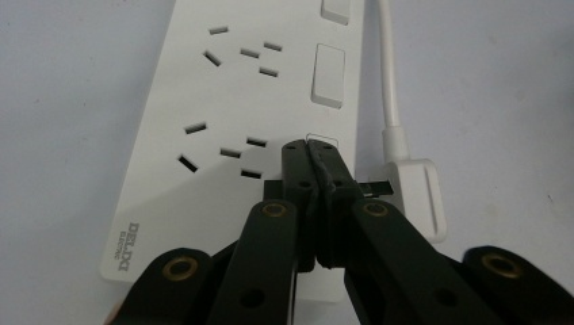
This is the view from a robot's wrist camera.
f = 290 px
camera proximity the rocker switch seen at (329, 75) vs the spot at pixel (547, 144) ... rocker switch seen at (329, 75)
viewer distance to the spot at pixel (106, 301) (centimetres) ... 11.0
